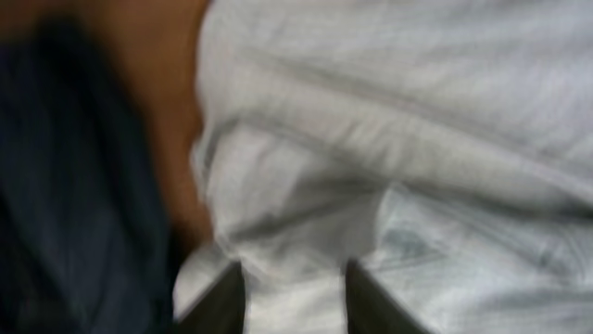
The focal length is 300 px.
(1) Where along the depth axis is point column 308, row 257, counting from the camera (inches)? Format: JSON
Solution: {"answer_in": 6.6}
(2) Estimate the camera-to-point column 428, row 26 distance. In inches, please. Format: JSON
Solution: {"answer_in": 6.4}
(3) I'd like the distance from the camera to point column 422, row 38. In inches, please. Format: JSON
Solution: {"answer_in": 6.4}
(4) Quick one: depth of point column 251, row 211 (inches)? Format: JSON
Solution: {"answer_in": 7.0}
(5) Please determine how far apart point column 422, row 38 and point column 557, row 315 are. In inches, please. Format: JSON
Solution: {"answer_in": 6.6}
